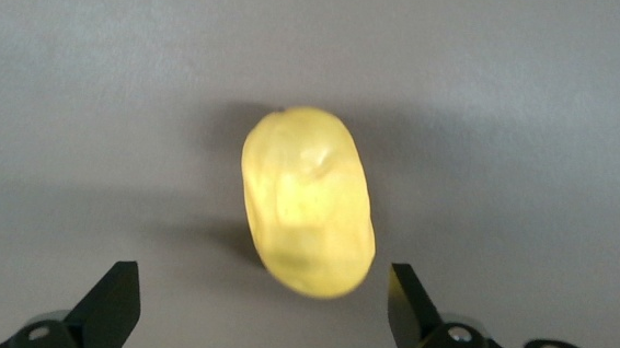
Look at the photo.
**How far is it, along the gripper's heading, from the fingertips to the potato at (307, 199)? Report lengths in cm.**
0.8cm from the fingertips.

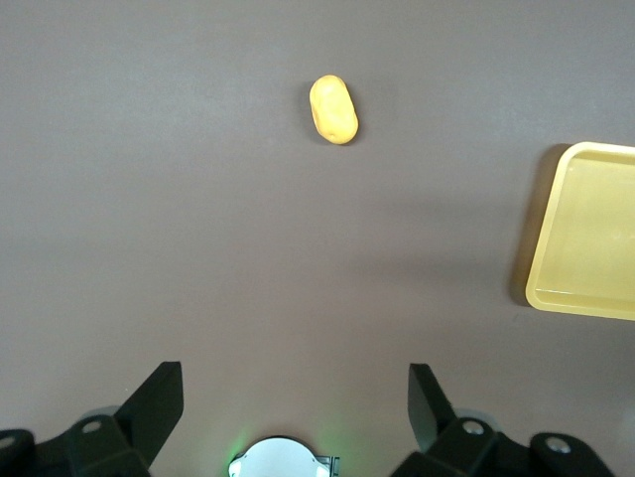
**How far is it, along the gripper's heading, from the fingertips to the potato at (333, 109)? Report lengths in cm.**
36.9cm from the fingertips.

